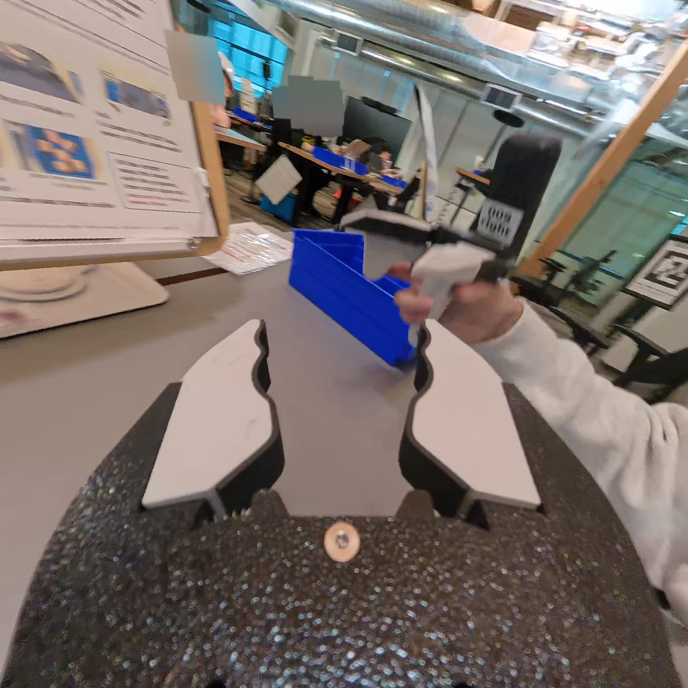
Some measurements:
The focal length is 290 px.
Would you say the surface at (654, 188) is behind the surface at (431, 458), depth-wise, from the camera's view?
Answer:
Yes
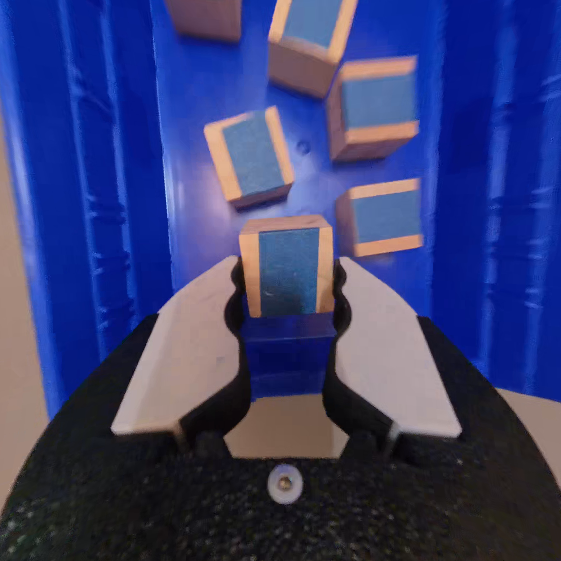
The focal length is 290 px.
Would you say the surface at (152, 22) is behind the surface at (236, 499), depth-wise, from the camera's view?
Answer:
Yes
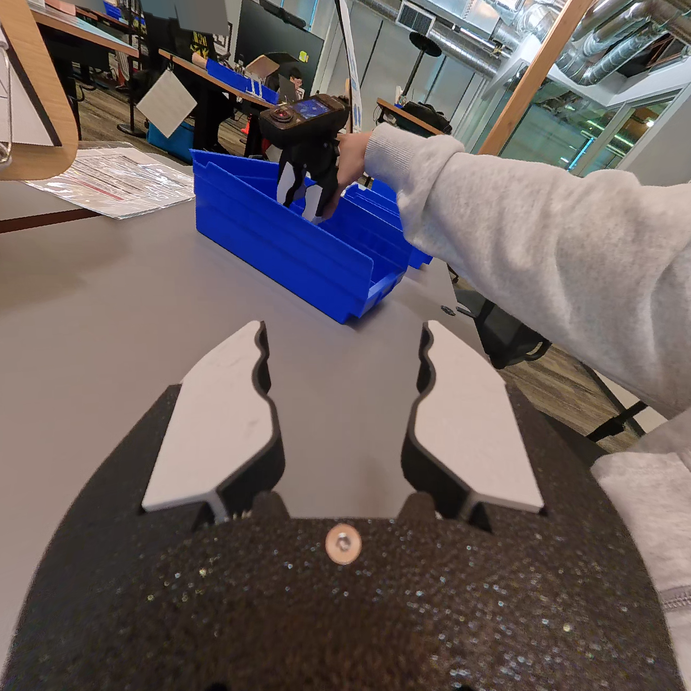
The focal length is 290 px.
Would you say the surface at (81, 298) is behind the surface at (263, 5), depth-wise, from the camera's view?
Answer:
No
